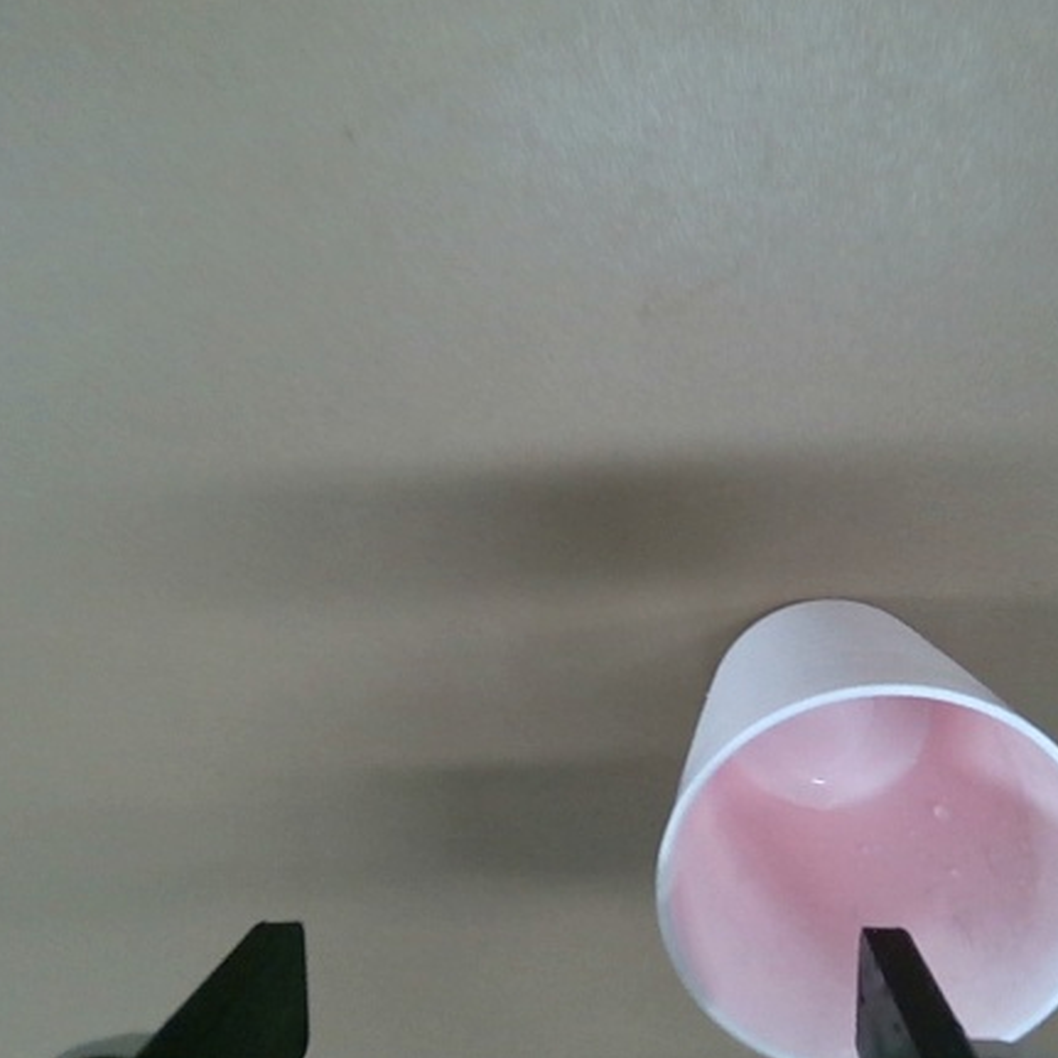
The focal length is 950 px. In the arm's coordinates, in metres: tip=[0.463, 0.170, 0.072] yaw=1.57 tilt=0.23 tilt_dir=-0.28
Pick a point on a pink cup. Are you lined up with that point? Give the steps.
Pink cup: pixel (865, 789)
Going straight down, the gripper lands at: (624, 737)
Error right in the picture ≈ 0.060 m
Error up in the picture ≈ -0.012 m
Picture right, in the arm's axes = (cos(yaw), sin(yaw)) = (cos(1.57), sin(1.57)) = (0.001, 1.000)
Picture up, in the arm's axes = (-sin(yaw), cos(yaw)) = (-1.000, 0.001)
Move = error right × picture right + error up × picture up = 0.060 × (0.001, 1.000) + (-0.012) × (-1.000, 0.001) = (0.012, 0.060) m
Target = tip + move = (0.463, 0.170) + (0.012, 0.060) = (0.475, 0.230) m
Distance to move = √(0.012² + 0.060²) = 0.061 m
Lined up (within 0.02 m)? 0.061 ≥ 0.02, so no
